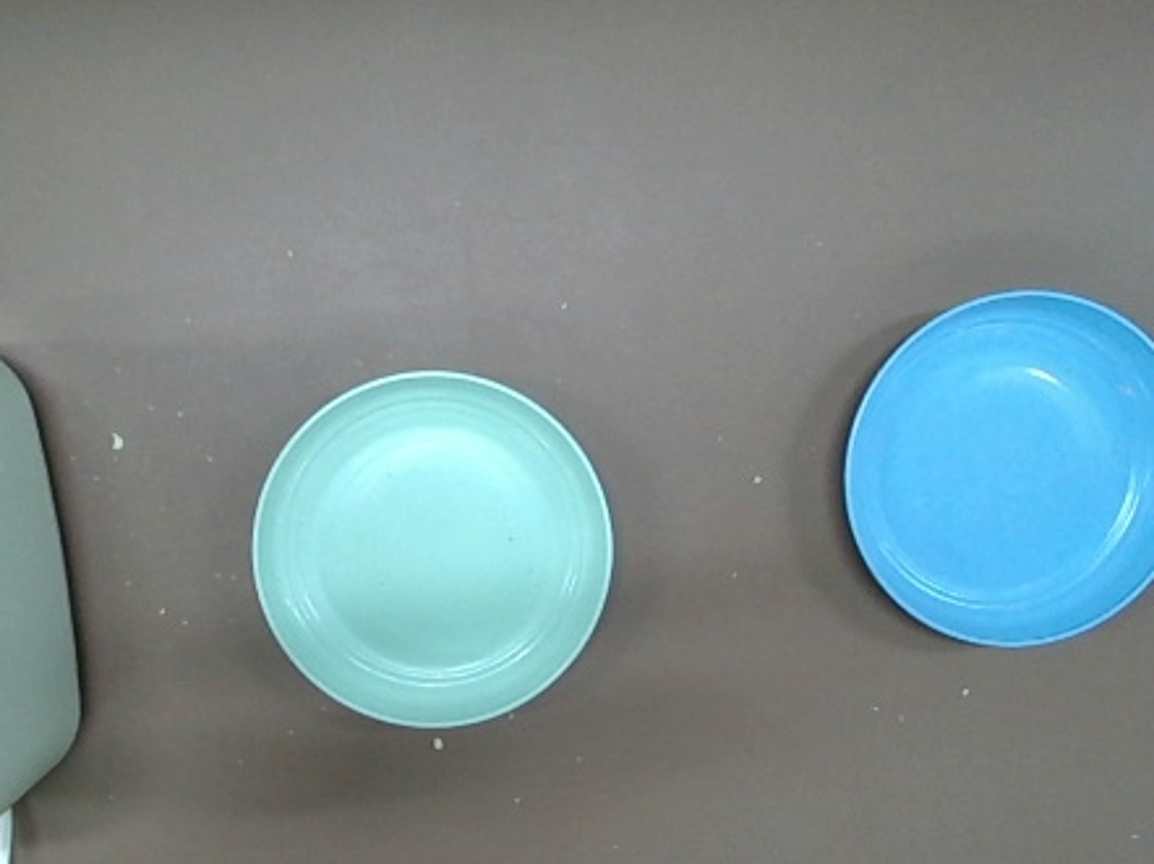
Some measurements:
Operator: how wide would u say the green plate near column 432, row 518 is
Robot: 19.9 cm
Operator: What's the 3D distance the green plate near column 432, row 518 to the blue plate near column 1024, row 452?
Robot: 33.9 cm
